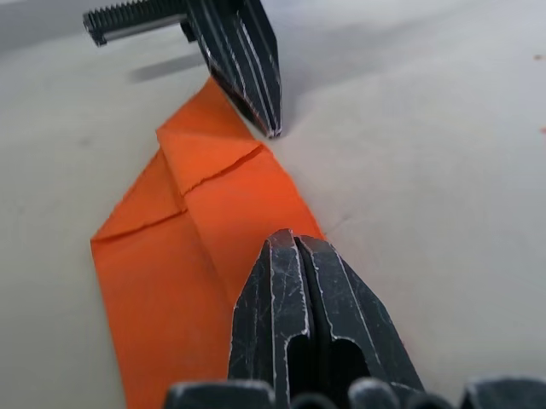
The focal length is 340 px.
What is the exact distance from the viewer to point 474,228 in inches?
4.37

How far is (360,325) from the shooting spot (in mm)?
61

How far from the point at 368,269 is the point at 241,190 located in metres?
0.05

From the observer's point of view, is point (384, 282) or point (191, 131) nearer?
point (384, 282)

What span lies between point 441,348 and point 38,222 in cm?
14.4

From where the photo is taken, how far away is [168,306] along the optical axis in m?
0.10

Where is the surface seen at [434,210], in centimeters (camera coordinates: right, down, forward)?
(5.6, 0.3, 11.6)

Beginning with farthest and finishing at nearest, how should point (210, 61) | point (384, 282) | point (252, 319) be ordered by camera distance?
point (210, 61) > point (384, 282) > point (252, 319)

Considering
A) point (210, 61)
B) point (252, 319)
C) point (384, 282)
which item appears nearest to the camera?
point (252, 319)

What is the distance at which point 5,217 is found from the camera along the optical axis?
0.13 meters

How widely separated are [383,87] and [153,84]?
11.4 cm

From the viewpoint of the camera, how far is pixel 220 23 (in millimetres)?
143

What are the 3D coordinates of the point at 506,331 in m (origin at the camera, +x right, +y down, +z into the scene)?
(0.065, 0.036, 0.092)

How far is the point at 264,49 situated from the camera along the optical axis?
14.2 centimetres

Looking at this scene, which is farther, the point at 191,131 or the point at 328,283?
the point at 191,131

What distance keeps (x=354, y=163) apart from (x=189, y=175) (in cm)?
6.4

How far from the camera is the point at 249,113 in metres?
0.15

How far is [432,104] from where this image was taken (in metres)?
0.15

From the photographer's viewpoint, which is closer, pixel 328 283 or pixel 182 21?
pixel 328 283

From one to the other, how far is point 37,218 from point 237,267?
0.08 meters

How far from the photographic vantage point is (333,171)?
0.13 meters

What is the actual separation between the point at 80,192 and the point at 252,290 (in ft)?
0.33

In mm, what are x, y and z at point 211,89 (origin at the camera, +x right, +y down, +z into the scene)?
(-31, -55, 164)
